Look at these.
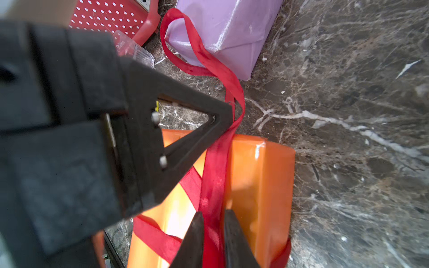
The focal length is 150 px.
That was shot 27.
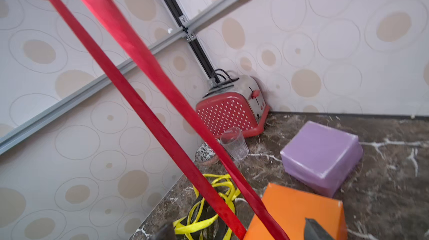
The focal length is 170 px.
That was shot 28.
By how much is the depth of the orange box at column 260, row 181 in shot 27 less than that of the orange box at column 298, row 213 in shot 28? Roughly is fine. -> 8 inches
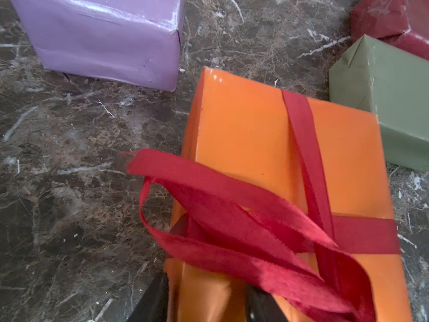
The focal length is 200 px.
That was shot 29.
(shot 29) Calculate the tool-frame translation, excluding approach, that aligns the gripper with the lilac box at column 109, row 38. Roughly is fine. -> 3 inches to the left / 4 inches up
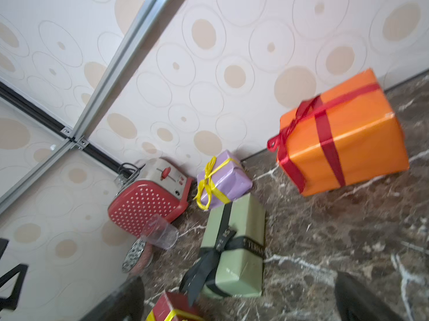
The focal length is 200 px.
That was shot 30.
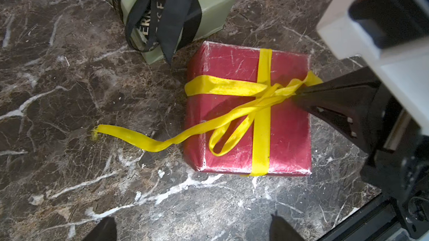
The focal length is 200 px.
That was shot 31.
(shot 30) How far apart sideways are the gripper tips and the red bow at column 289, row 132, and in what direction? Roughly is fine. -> 4 inches to the right
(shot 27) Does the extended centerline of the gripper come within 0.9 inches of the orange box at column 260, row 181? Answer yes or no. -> no
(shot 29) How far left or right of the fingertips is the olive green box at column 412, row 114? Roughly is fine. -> 10 inches to the right
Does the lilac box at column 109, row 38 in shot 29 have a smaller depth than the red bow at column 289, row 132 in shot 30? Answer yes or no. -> yes
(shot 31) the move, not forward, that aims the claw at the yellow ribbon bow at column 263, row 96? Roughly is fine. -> 3 inches to the right / 1 inch up
